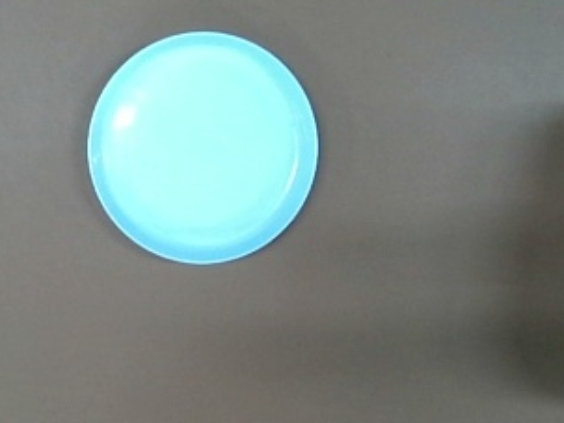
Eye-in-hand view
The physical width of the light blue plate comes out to 18.6 cm.
